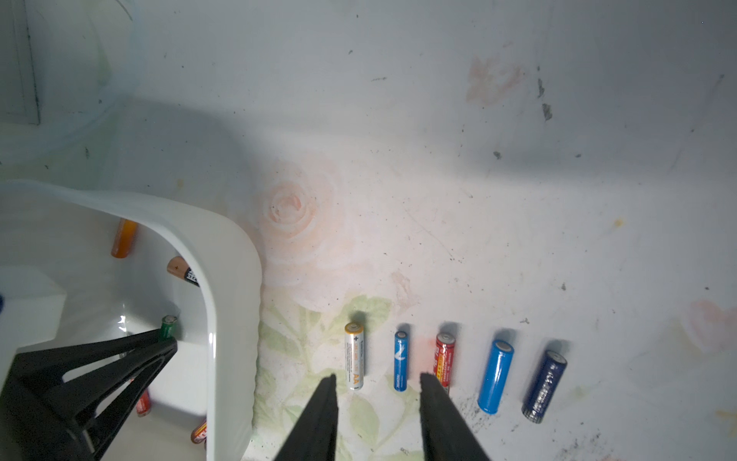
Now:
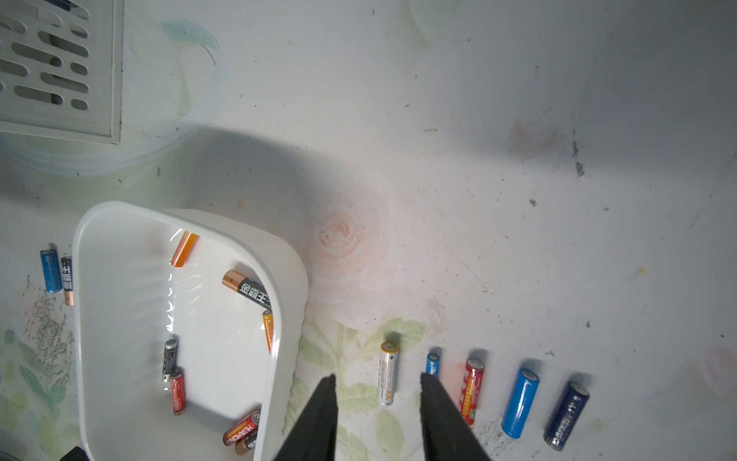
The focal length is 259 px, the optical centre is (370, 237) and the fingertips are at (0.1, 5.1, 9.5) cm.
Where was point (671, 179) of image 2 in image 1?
[647, 115]
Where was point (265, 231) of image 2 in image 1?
[209, 211]
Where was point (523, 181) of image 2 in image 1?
[485, 131]
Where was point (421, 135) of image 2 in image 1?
[369, 86]
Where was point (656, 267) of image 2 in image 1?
[634, 218]
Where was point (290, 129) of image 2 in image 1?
[224, 91]
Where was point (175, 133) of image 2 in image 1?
[99, 106]
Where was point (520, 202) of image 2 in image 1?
[483, 155]
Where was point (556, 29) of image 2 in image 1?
out of view
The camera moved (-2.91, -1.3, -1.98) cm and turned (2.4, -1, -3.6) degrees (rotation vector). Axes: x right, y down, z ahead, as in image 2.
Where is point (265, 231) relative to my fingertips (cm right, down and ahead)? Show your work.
Same point in image 1: (209, 211)
Lens distortion: small
Corrected for the turn = (209, 211) rotated by (-2.4, 1, 3.6) degrees = (217, 212)
Disparity in x = 217 - 265 = -48 px
Pixels from centre = 217 - 370 = -153 px
Depth = (focal length * move right - pixels from centre * move ahead) / disparity = (259 * (-2.91) - (-153) * (-1.98)) / (-48) = (-753.69 - 302.94) / (-48) = -1056.63 / (-48) = 22.0 cm
Right of the camera = (x - centre x) * depth / focal length = (265 - 370) * 22.0 / 259 = -8.9 cm
Down from the camera = (y - centre y) * depth / focal length = (231 - 237) * 22.0 / 259 = -0.5 cm
Offset = (right, down, depth) - fingertips = (-8.9, -0.5, 22.0) - (0.1, 5.1, 9.5) = (-9.0, -5.6, 12.5) cm
Is that point where the fingertips would close? no
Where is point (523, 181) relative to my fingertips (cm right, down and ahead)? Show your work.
Same point in image 1: (485, 131)
Lens distortion: small, but non-square pixels can throw off triangulation
Depth by eye ~ 17.9 cm
Right of the camera ~ 10.6 cm
Down from the camera ~ -3.6 cm
Offset = (right, down, depth) - fingertips = (10.6, -3.6, 17.9) - (0.1, 5.1, 9.5) = (10.5, -8.7, 8.4) cm
Is that point where the fingertips would close? no
